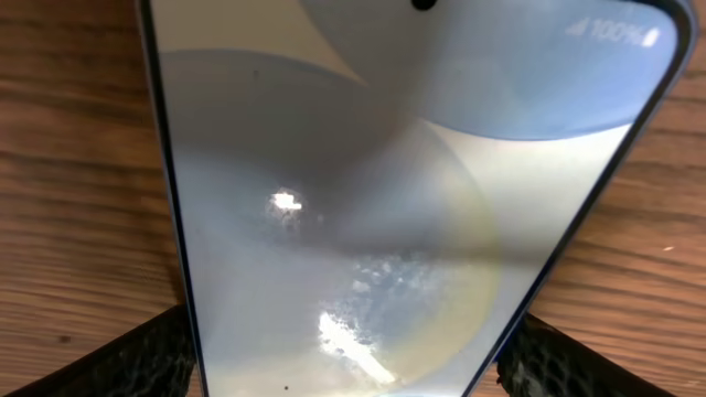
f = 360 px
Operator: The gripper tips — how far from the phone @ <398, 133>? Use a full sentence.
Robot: The distance separating the phone @ <398, 133> from the fingertips is 0.058 m.
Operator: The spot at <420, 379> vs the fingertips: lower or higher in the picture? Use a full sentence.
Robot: The spot at <420, 379> is lower in the picture.
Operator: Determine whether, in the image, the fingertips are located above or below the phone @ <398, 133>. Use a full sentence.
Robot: The fingertips appear below the phone @ <398, 133> in the image.
